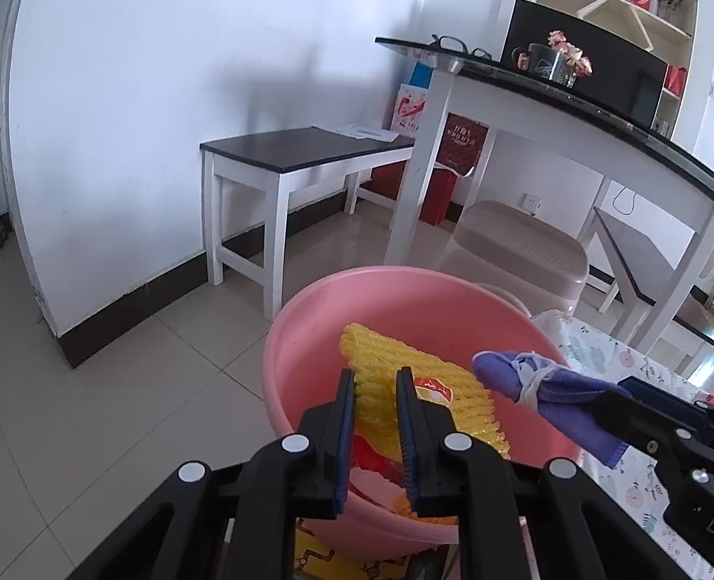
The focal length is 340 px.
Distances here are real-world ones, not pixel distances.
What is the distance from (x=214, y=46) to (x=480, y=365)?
3.051 ft

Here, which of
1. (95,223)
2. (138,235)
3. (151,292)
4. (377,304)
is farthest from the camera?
(151,292)

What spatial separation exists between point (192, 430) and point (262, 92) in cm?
94.3

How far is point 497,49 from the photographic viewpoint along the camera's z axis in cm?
129.7

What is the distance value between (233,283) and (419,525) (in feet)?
3.413

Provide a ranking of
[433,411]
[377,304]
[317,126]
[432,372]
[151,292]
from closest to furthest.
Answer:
[433,411] → [432,372] → [377,304] → [151,292] → [317,126]

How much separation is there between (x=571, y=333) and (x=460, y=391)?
25.2 cm

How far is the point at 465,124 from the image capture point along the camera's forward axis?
4.768ft

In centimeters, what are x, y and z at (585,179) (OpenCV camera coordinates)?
(115.4, -57.3, 138.8)

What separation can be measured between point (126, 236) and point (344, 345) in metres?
0.832

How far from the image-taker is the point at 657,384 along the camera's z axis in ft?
0.876

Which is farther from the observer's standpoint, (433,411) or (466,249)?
(466,249)

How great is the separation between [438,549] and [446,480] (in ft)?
1.091

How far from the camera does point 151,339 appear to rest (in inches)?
31.59

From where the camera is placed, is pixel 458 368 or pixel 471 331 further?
pixel 471 331

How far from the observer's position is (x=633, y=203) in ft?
3.958

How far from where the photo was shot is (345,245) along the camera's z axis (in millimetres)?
1441

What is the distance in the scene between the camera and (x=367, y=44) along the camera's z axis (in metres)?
1.185

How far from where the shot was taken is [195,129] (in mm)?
759

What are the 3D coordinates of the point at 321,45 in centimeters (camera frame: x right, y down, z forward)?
(-14.0, -86.1, 97.2)

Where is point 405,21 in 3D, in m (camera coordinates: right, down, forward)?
(0.214, -1.340, 1.296)

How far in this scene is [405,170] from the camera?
1.440m

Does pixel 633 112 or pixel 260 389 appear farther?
pixel 633 112
